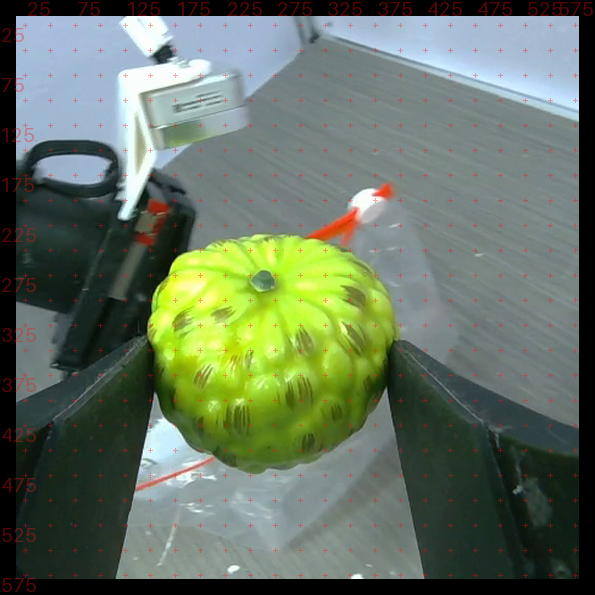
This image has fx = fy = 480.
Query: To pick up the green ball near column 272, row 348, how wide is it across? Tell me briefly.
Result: 0.070 m, roughly.
